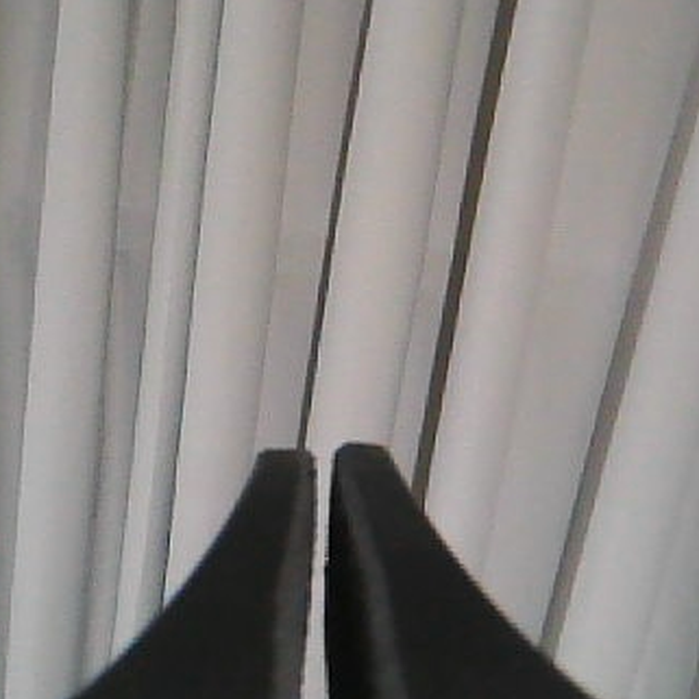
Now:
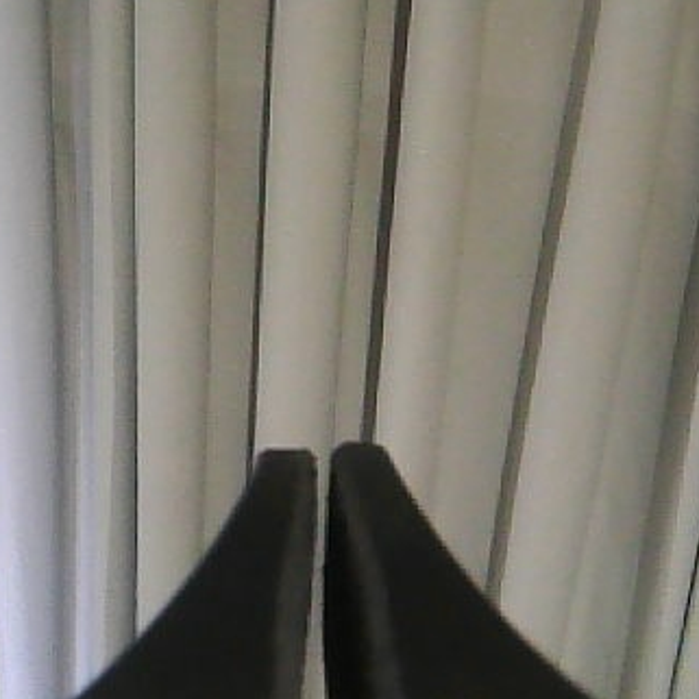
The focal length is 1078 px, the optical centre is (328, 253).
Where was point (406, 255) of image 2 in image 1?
[458, 420]
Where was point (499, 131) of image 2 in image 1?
[564, 302]
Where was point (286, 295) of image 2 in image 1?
[331, 447]
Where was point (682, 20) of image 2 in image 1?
out of view
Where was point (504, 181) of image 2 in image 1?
[564, 352]
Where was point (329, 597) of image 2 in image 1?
on the gripper
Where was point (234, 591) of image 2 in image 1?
on the gripper
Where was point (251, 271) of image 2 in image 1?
[298, 415]
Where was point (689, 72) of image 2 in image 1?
out of view
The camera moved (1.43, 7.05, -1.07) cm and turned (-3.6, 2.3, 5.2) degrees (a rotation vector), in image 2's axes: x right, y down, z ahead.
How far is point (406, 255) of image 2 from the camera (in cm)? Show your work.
Match in image 1: (458, 420)
Lens distortion: small
Corrected for the turn = (458, 420) rotated by (3.6, -2.3, -5.2) degrees = (425, 340)
Parallax in y = 340 - 255 = 85 px
Pixels from centre = 340 - 253 = 87 px
Depth = (focal length × move down - pixels from centre × move ahead) / parallax = (1078 × 7.05 - 87 × (-1.07)) / 85 = (7599.9 - (-93.09)) / 85 = 7692.99 / 85 = 90.5 cm
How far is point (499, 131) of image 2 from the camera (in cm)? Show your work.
Match in image 1: (564, 302)
Lens distortion: small
Corrected for the turn = (564, 302) rotated by (3.6, -2.3, -5.2) degrees = (519, 215)
Parallax in y = 215 - 131 = 84 px
Pixels from centre = 215 - 253 = -38 px
Depth = (focal length × move down - pixels from centre × move ahead) / parallax = (1078 × 7.05 - (-38) × (-1.07)) / 84 = (7599.9 - 40.66) / 84 = 7559.24 / 84 = 90.0 cm
